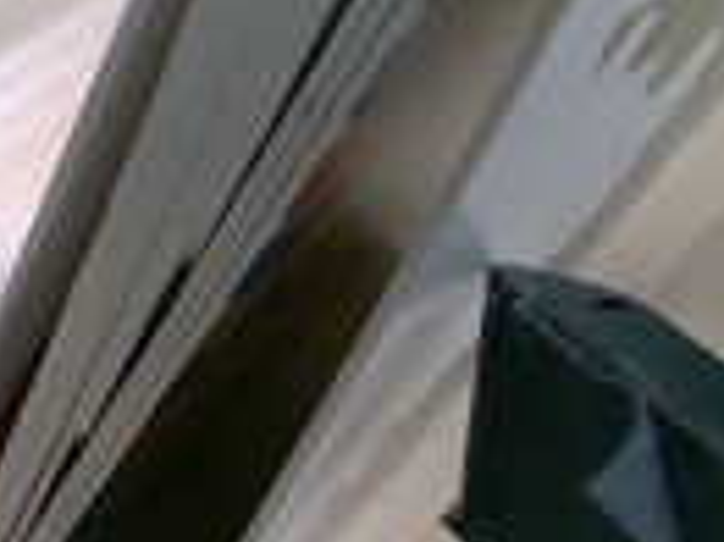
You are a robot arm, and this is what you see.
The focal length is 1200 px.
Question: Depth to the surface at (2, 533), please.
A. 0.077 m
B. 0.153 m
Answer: B

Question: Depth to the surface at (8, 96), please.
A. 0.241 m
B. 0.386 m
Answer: A

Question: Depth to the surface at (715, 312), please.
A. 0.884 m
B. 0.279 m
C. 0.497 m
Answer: B

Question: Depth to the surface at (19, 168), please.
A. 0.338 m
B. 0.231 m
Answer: B

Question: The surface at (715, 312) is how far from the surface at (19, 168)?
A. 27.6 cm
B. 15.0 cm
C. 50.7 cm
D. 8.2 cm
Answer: B

